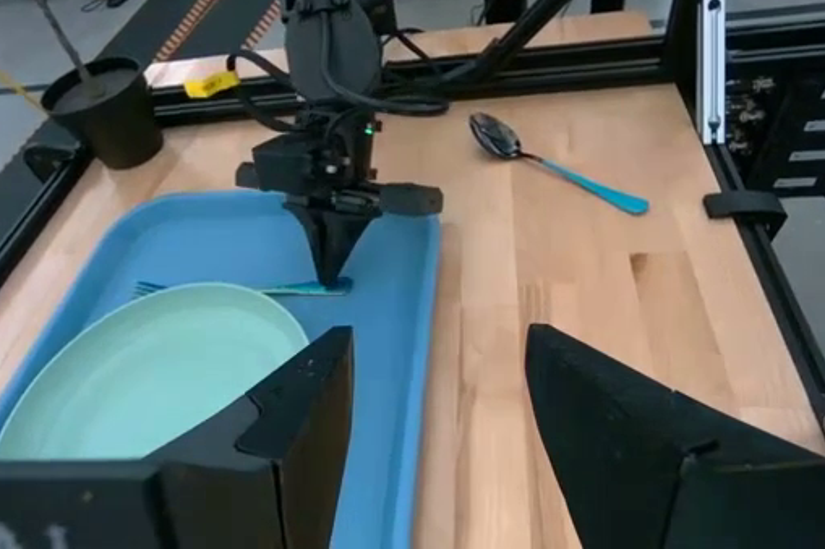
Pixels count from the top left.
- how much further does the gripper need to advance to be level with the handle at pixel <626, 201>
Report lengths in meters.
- 0.370 m.
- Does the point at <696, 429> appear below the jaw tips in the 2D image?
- Yes.
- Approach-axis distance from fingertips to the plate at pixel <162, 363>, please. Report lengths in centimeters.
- 29.4 cm.
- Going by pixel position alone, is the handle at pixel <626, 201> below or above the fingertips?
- Above.
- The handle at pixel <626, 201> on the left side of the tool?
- No.
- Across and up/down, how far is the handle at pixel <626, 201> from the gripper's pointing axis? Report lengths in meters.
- Right by 0.202 m / down by 0.055 m.
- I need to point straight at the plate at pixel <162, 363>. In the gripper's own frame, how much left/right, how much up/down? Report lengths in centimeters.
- Left by 20.7 cm / down by 17.8 cm.
